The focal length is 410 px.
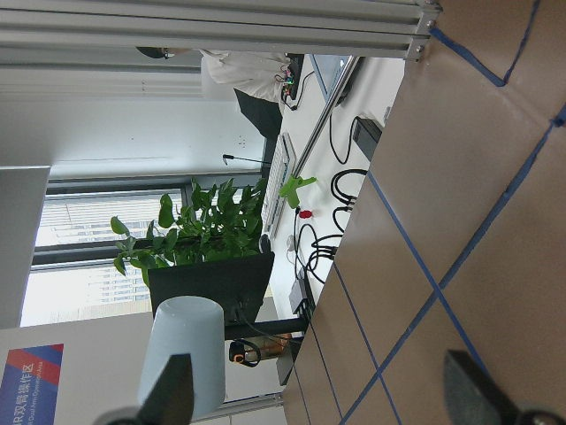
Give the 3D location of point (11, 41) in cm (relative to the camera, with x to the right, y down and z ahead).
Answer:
(-26.3, -16.5, 39.3)

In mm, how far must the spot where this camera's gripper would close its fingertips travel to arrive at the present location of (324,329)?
799

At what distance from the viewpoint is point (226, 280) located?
108.7cm

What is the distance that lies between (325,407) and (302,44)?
2.649ft

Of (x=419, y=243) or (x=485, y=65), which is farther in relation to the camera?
(x=419, y=243)

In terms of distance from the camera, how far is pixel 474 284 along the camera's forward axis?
1.523 ft

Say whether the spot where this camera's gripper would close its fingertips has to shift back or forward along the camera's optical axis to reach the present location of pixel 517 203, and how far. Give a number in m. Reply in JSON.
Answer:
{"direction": "forward", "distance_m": 0.239}

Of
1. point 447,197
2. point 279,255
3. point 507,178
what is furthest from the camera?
point 279,255

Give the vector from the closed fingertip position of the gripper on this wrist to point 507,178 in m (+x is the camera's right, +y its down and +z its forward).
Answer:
(0.210, -0.092, 0.249)

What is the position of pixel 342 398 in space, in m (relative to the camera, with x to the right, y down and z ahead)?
(0.120, 0.387, 0.856)

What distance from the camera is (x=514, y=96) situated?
0.394m

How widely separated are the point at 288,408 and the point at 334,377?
464 millimetres

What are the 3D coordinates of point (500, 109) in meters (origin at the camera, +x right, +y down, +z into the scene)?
(0.216, -0.103, 0.410)

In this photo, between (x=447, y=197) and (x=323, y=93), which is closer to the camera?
(x=447, y=197)

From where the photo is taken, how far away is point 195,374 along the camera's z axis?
18.45 inches

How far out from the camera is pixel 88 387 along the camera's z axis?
89.90 inches

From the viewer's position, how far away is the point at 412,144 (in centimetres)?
55.6

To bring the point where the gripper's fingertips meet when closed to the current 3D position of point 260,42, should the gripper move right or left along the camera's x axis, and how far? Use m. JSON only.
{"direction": "left", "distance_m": 0.039}

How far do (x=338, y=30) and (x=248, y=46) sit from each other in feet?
0.342

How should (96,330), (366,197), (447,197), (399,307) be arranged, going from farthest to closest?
1. (96,330)
2. (366,197)
3. (399,307)
4. (447,197)

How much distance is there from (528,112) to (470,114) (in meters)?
0.076

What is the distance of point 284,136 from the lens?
1336mm

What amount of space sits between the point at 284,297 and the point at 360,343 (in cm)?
75.7

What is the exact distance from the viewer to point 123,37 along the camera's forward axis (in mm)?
414

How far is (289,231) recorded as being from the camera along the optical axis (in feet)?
4.559

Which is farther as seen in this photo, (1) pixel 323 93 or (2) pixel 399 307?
(1) pixel 323 93

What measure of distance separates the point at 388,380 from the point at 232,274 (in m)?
0.522
